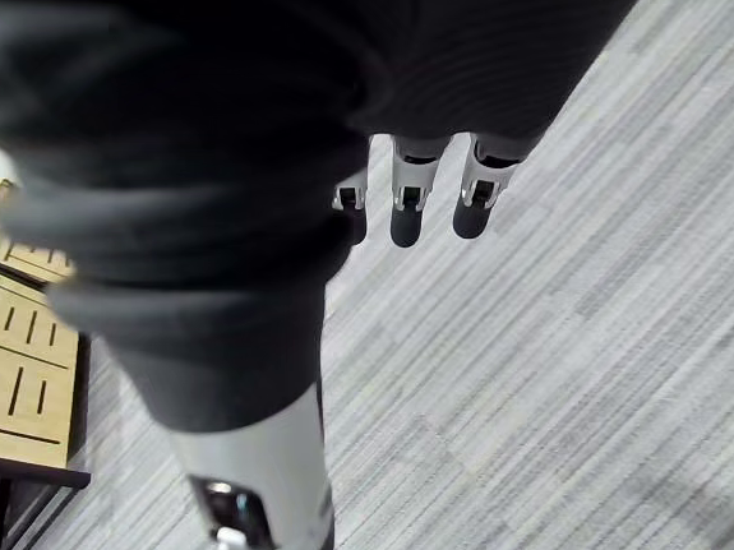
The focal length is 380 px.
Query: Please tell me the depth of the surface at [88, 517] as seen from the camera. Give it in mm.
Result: approximately 1019 millimetres
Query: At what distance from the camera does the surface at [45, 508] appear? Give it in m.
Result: approximately 1.171 metres
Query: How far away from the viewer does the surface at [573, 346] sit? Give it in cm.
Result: approximately 56.7 centimetres
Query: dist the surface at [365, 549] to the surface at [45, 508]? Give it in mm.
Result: approximately 1252 millimetres
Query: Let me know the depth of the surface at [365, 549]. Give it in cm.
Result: approximately 58.4 centimetres
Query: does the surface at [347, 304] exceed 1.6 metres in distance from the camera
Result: no
